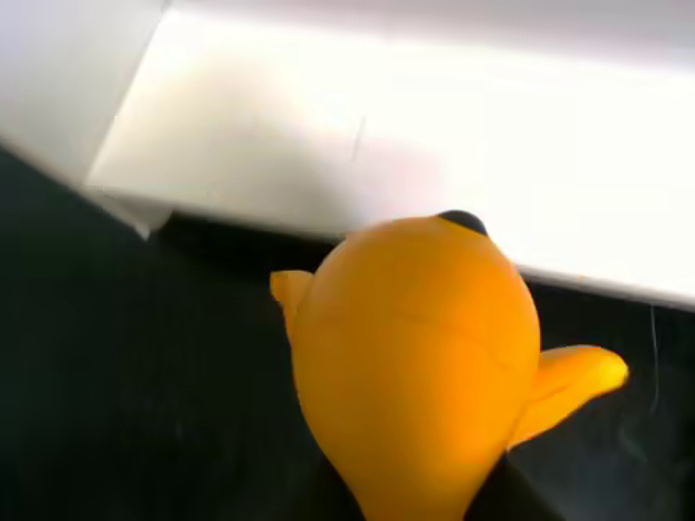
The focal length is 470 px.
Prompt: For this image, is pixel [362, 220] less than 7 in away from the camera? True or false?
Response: False.

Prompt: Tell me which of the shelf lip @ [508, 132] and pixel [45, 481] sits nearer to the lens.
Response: The shelf lip @ [508, 132].

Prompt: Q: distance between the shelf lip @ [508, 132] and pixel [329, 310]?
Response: About 8.7 in.

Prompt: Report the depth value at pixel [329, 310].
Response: About 3.1 in.

